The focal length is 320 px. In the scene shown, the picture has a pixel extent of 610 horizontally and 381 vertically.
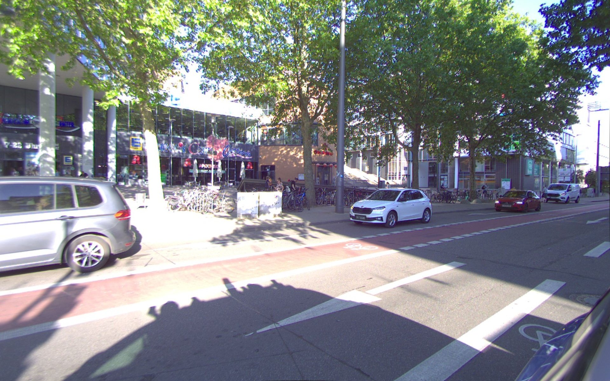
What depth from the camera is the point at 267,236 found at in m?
9.27

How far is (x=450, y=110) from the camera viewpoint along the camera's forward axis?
76.3 ft

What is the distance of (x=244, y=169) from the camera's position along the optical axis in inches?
1796

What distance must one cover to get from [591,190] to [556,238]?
174 ft

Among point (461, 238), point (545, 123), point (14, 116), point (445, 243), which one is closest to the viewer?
point (445, 243)

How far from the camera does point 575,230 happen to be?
34.8ft

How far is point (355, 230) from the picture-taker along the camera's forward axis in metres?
10.6

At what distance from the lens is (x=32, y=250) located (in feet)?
16.6

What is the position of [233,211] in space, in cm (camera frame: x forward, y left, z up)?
(1476, 317, -113)

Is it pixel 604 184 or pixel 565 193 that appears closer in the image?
pixel 565 193

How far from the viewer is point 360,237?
30.4 feet

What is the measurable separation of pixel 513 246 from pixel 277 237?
241 inches

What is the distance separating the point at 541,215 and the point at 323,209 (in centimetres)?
1156

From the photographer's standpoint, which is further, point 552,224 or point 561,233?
point 552,224

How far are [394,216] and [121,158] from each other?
34.4 m

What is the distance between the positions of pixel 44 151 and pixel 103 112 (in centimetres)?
2117

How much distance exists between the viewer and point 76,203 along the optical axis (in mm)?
5571

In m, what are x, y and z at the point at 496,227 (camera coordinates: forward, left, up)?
(11.34, -7.04, -1.41)

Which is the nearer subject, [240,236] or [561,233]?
[240,236]

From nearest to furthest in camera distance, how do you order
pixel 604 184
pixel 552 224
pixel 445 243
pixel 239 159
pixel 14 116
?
pixel 445 243 < pixel 552 224 < pixel 14 116 < pixel 239 159 < pixel 604 184

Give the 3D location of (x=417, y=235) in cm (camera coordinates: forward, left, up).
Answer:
(972, -359, -143)

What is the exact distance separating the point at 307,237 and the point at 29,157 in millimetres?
31264

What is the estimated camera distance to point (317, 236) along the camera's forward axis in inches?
370
